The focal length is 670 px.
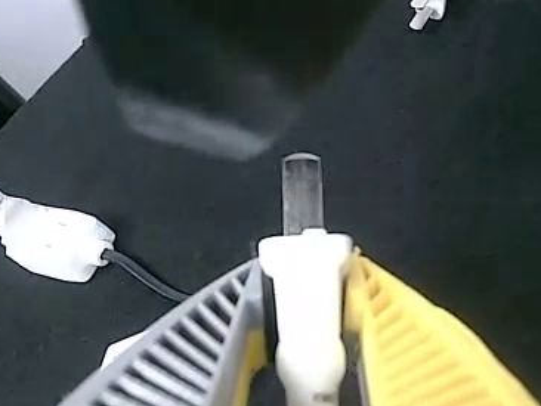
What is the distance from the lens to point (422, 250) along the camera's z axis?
9.36 inches

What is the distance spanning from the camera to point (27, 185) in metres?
0.408

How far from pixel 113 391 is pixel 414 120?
212mm

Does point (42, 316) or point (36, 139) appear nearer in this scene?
point (42, 316)

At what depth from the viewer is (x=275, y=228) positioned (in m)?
0.281

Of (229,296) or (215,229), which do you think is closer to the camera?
(229,296)

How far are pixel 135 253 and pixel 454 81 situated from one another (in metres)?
0.164

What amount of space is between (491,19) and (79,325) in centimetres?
22.9

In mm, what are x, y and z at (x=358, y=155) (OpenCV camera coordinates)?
(37, -20, 282)

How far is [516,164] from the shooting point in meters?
0.239

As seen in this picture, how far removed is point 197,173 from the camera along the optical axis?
0.332 metres

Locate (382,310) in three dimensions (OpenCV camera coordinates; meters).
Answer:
(0.019, 0.018, 0.112)

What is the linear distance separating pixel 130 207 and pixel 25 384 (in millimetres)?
93

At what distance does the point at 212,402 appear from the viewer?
3.57 inches

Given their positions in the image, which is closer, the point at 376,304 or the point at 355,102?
the point at 376,304

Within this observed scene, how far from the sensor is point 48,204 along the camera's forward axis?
383mm

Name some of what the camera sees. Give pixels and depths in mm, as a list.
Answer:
- white plug (306, 384): 108 mm

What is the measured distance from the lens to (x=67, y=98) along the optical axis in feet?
1.487
